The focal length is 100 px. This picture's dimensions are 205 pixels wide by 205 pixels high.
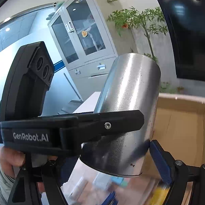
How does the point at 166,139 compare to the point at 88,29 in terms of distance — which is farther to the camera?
the point at 88,29

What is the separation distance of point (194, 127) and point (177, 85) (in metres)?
0.771

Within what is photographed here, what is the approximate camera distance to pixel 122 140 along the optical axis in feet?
0.309

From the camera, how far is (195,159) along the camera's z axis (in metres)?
0.182

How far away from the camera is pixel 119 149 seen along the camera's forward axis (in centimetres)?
9.2

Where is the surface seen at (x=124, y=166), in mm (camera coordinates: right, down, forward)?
(21, 64, 88)

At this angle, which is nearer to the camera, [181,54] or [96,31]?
[181,54]

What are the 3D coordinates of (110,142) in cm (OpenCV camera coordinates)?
(0.7, 3.9, 9.5)

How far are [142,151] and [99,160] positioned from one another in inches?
1.86

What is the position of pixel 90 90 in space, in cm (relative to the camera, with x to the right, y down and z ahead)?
(-14.8, -14.5, 121.8)

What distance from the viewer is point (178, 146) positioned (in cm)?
24.6

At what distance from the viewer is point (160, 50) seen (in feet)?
2.508

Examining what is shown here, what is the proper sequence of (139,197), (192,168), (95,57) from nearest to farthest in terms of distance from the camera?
1. (192,168)
2. (139,197)
3. (95,57)

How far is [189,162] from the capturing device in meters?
0.186

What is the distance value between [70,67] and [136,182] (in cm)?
126.3

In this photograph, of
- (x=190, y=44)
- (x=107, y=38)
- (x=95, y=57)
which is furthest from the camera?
(x=95, y=57)

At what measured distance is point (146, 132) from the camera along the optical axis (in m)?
0.102

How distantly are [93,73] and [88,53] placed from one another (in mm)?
220

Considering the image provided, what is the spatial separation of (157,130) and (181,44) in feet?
1.978

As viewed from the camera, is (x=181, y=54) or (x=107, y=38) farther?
(x=107, y=38)

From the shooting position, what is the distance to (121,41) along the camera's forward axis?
2.388 feet

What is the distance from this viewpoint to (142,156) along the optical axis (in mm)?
97

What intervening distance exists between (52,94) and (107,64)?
3.065 feet
